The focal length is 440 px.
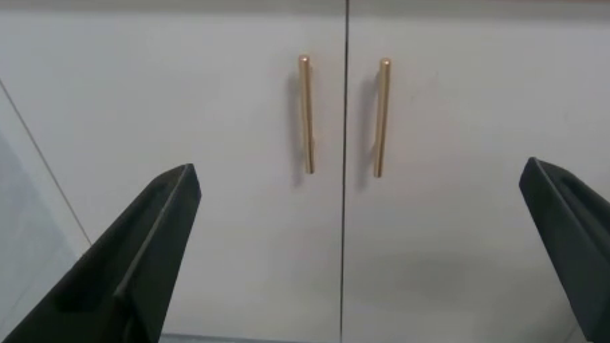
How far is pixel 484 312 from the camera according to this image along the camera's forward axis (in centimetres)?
68.7

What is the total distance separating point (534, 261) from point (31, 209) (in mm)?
711

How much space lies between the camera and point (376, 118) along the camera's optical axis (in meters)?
0.471

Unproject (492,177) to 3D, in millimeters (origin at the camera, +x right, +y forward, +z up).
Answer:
(222, 508, -7)

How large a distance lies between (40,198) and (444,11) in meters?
0.572

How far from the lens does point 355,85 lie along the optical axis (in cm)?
44.7

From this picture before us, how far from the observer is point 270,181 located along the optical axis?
54.5cm

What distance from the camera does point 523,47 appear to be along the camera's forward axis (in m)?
0.404

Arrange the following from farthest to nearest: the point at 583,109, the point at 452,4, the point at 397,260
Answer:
the point at 397,260
the point at 583,109
the point at 452,4

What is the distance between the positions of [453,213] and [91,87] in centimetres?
44.7

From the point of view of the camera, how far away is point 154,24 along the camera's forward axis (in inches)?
16.93

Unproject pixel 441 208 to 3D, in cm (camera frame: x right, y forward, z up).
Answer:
(17.3, 54.7, -4.7)

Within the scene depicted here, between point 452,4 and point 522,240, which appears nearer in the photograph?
point 452,4

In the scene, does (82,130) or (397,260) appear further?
(397,260)

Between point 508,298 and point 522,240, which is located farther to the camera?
point 508,298

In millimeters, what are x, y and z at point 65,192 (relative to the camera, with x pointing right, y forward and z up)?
(-321, 601, -29)

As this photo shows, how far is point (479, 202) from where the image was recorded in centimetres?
53.5

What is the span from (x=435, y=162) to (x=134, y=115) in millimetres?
344

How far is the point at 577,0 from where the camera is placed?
373 millimetres

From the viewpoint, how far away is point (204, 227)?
0.612 metres

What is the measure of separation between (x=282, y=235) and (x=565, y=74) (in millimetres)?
388

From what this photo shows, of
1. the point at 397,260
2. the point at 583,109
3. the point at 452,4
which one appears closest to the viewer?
the point at 452,4

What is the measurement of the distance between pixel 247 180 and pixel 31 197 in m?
0.313
